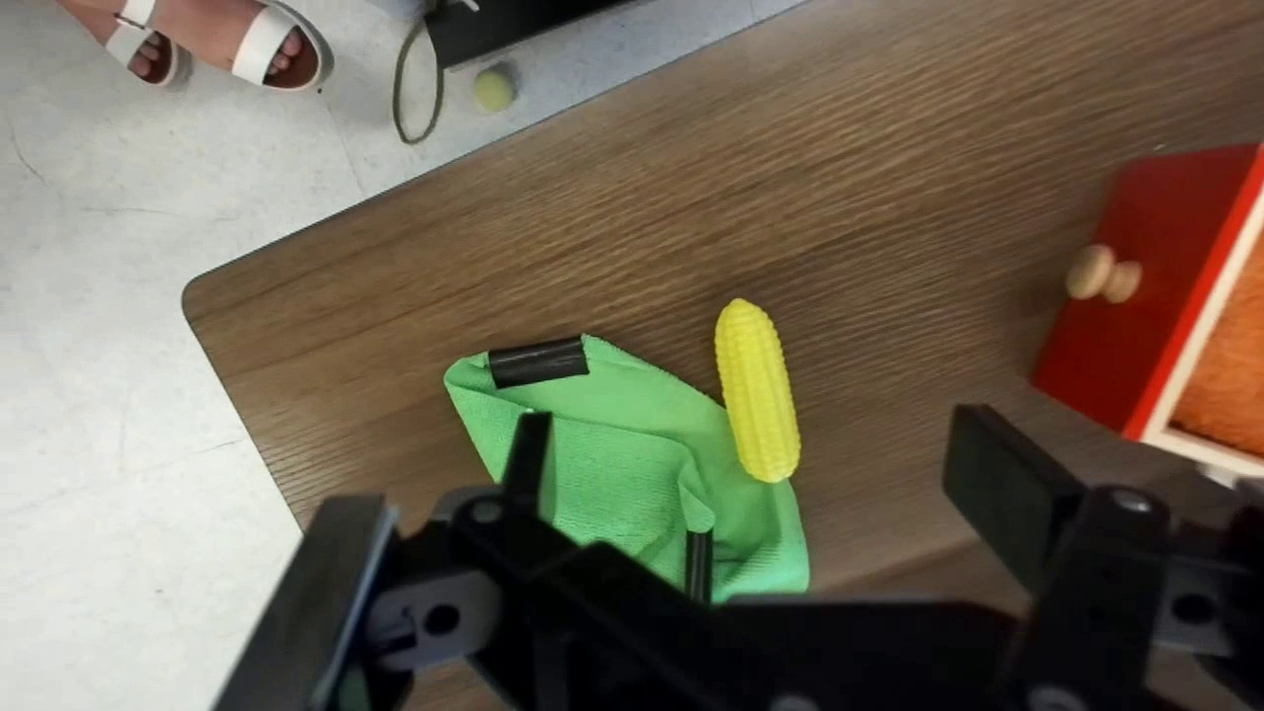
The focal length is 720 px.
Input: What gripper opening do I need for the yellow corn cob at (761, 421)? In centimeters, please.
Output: I'd say 3.1 cm.
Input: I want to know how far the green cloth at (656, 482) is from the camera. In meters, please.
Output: 0.390 m, roughly.
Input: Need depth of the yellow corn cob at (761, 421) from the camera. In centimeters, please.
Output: It's roughly 34.5 cm from the lens.
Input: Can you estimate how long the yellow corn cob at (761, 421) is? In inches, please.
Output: Probably 3.6 in.
